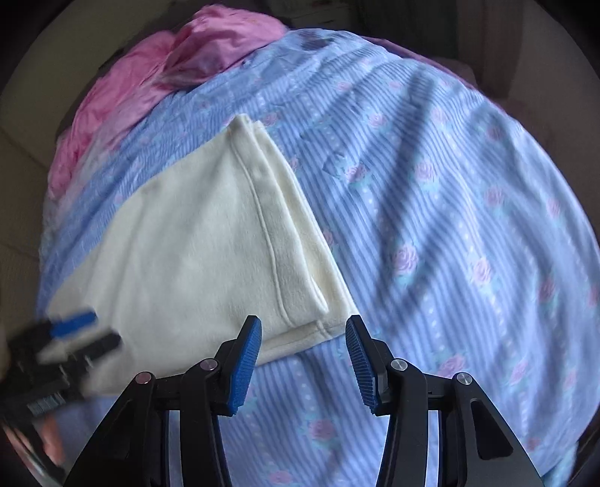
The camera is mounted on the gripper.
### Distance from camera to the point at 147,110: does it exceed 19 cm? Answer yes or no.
yes

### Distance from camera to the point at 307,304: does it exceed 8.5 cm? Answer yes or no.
yes

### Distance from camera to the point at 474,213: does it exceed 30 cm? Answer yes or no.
no

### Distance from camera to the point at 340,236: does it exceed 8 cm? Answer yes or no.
yes

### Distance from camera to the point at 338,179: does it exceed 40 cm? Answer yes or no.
no

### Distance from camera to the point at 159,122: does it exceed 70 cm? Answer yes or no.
no

